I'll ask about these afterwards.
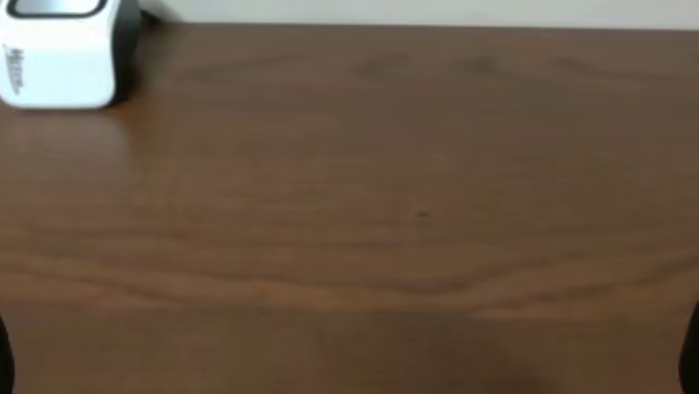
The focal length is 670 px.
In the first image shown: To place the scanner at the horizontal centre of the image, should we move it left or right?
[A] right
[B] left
A

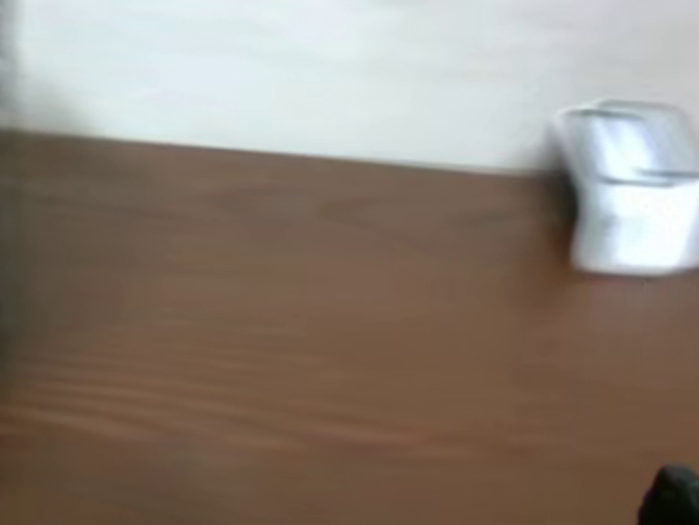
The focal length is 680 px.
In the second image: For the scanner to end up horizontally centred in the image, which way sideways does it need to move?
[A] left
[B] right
A

